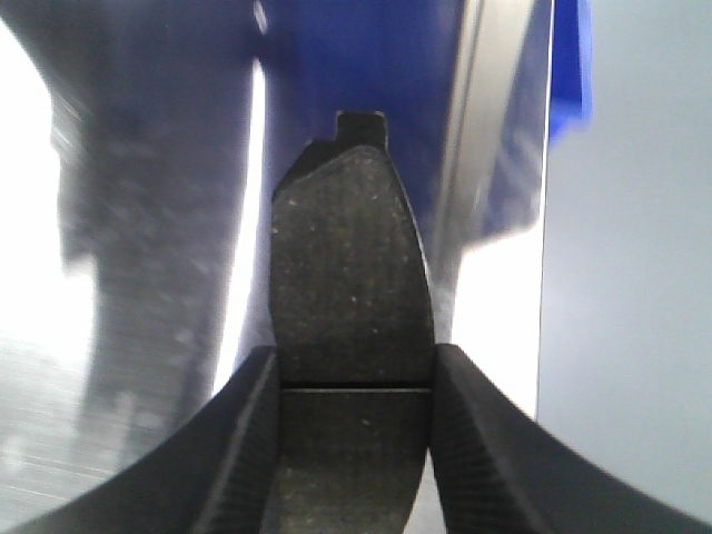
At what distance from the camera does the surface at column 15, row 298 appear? 33.7 centimeters
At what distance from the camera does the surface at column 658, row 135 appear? 114.6 centimeters
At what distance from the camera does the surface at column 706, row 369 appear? 94.4 centimeters
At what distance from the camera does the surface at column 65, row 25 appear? 41.5 centimeters
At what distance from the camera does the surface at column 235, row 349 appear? 32.4 centimeters
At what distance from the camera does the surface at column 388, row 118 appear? 38.5 centimeters
